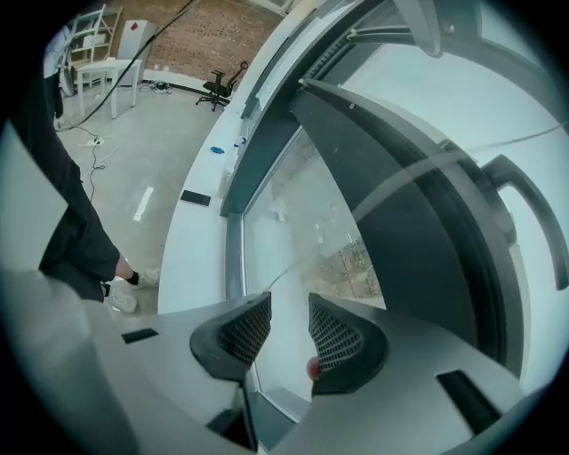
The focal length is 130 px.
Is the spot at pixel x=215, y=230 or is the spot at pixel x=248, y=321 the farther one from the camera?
the spot at pixel x=215, y=230
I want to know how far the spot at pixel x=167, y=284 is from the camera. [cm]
42.4 centimetres
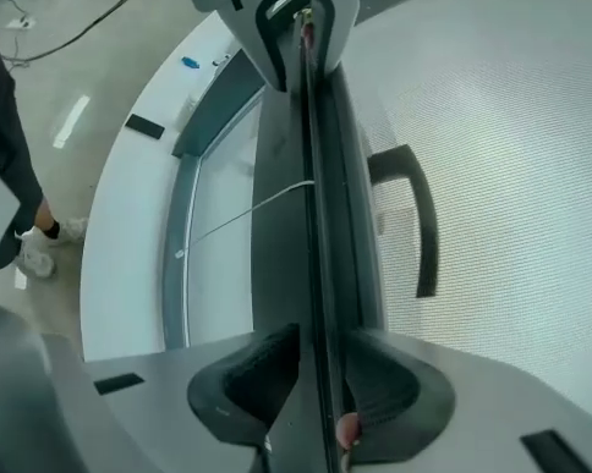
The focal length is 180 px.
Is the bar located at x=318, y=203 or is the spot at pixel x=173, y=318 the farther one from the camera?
the spot at pixel x=173, y=318
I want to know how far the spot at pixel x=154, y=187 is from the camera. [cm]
63.4 centimetres
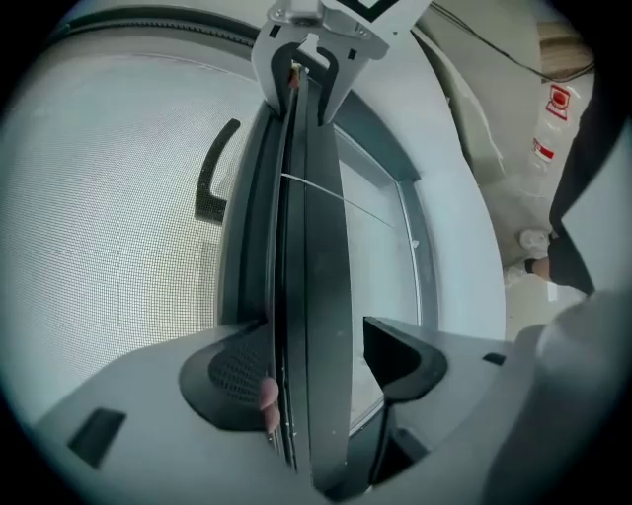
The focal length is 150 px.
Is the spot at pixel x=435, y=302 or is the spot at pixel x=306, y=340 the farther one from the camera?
the spot at pixel x=435, y=302
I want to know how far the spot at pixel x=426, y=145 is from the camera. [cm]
45.9 centimetres
